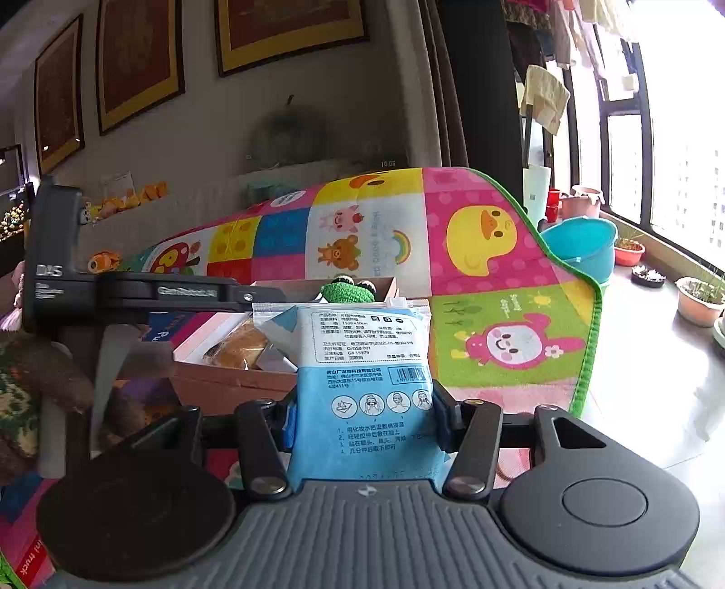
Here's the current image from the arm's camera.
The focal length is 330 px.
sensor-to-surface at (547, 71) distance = 103 centimetres
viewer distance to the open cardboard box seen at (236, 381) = 26 centimetres
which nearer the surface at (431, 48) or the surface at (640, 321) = The surface at (431, 48)
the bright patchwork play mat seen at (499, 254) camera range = 50 centimetres
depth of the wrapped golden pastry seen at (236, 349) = 30 centimetres
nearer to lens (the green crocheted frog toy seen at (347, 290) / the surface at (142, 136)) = The green crocheted frog toy seen at (347, 290)
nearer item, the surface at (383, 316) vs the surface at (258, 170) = The surface at (383, 316)
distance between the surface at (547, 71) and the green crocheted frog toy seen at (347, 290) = 142 centimetres
